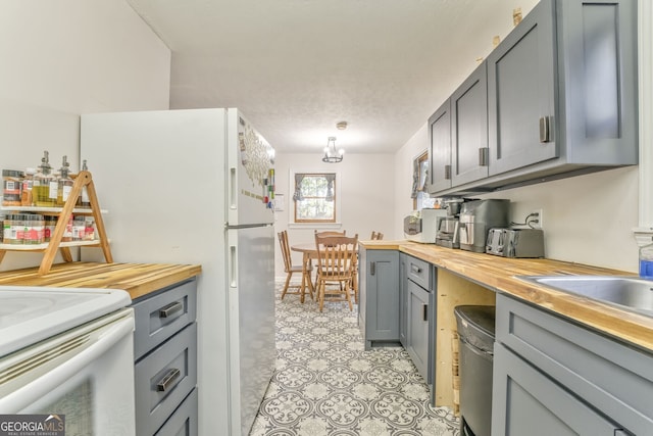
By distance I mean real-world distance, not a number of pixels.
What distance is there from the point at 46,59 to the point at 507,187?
2.56 m

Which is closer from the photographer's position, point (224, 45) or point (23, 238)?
point (23, 238)

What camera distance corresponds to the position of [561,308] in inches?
27.2

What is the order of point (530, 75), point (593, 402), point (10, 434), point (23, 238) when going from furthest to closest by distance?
1. point (530, 75)
2. point (23, 238)
3. point (593, 402)
4. point (10, 434)

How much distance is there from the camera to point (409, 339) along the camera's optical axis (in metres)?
2.10

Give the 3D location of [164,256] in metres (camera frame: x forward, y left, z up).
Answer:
(1.30, 0.76, -0.18)

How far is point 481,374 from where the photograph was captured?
1.19 m

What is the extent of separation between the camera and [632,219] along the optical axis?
110 cm

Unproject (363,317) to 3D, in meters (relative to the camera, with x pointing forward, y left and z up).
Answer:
(2.51, -0.34, -0.90)

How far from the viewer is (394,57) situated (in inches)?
85.7

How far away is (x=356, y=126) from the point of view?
363 centimetres

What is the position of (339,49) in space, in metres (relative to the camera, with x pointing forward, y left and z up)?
(2.07, -0.10, 1.26)

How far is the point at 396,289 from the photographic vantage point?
7.66 feet

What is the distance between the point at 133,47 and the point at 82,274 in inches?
57.1

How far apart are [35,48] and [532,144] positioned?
85.0 inches

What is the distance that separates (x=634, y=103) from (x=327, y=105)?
2406 millimetres

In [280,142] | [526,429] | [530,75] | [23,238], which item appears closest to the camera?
[526,429]

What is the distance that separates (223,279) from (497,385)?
45.7 inches

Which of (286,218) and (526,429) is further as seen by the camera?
(286,218)

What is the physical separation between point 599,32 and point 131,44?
234 cm

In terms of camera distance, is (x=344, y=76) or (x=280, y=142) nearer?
(x=344, y=76)

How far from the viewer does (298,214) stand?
5.07 metres

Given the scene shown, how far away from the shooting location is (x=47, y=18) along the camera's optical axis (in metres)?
1.20
